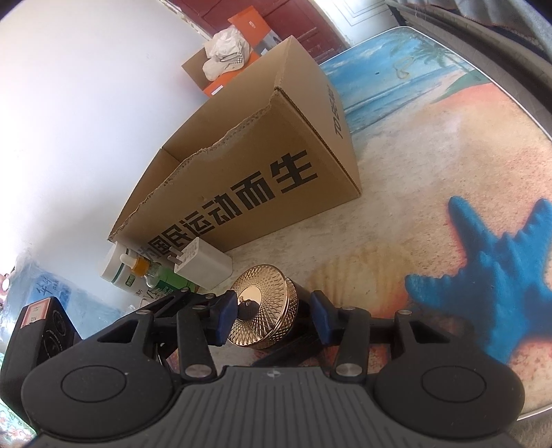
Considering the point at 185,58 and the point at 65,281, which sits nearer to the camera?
the point at 65,281

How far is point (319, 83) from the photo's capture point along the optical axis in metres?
0.235

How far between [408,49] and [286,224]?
326mm

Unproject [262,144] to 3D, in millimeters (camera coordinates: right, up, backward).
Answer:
(-7, 60, -165)

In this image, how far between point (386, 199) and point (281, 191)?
0.083m

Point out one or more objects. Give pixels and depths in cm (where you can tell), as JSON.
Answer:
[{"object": "small orange-capped vial", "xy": [139, 267], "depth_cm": 25.4}, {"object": "blue starfish", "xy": [493, 286]}]

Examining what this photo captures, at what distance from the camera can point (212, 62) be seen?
3.687ft

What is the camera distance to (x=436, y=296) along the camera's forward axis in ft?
0.400

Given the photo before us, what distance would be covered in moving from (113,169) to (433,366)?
111.6cm

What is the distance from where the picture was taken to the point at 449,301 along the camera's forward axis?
11.5 cm

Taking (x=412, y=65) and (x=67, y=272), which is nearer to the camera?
(x=412, y=65)

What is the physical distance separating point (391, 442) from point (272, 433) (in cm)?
2.3

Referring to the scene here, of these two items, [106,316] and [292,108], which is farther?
[106,316]

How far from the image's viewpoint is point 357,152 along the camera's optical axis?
23.0 cm

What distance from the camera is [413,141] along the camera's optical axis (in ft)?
0.622

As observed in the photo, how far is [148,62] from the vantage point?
1.091 meters

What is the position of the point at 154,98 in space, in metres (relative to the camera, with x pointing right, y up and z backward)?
(-0.617, 0.704, -1.095)

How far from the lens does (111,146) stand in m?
0.882
